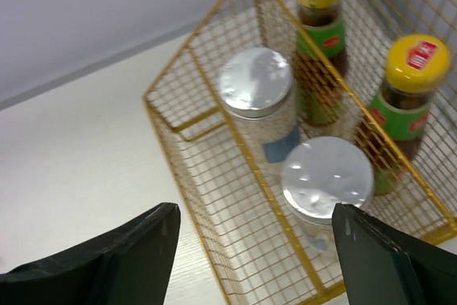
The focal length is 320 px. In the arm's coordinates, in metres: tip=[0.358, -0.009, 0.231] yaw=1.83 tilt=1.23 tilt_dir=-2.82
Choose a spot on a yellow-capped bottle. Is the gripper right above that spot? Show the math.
Yellow-capped bottle: pixel (418, 57)
Going straight down, the gripper lands at: (294, 257)
Gap right in the image ≈ 0.089 m
Gap up in the image ≈ 0.082 m
Image right, in the arm's axes = (cos(yaw), sin(yaw)) = (cos(1.83), sin(1.83)) = (-0.256, 0.967)
Image up, in the arm's axes = (-sin(yaw), cos(yaw)) = (-0.967, -0.256)
Move = gap right * image right + gap up * image up = 0.089 * (-0.256, 0.967) + 0.082 * (-0.967, -0.256) = (-0.102, 0.065) m
Target = tip + move = (0.358, -0.009) + (-0.102, 0.065) = (0.256, 0.056) m
Length of the move = sqrt((-0.102)^2 + 0.065^2) = 0.121 m
Lined up (within 0.02 m)? 0.121 >= 0.02, so no
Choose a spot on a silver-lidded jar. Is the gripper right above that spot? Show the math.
Silver-lidded jar: pixel (256, 89)
Going straight down, the gripper lands at: (294, 257)
Gap right in the image ≈ -0.009 m
Gap up in the image ≈ 0.103 m
Image right, in the arm's axes = (cos(yaw), sin(yaw)) = (cos(1.83), sin(1.83)) = (-0.256, 0.967)
Image up, in the arm's axes = (-sin(yaw), cos(yaw)) = (-0.967, -0.256)
Move = gap right * image right + gap up * image up = -0.009 * (-0.256, 0.967) + 0.103 * (-0.967, -0.256) = (-0.097, -0.035) m
Target = tip + move = (0.358, -0.009) + (-0.097, -0.035) = (0.261, -0.044) m
Length of the move = sqrt((-0.097)^2 + (-0.035)^2) = 0.103 m
Lined up (within 0.02 m)? 0.103 >= 0.02, so no
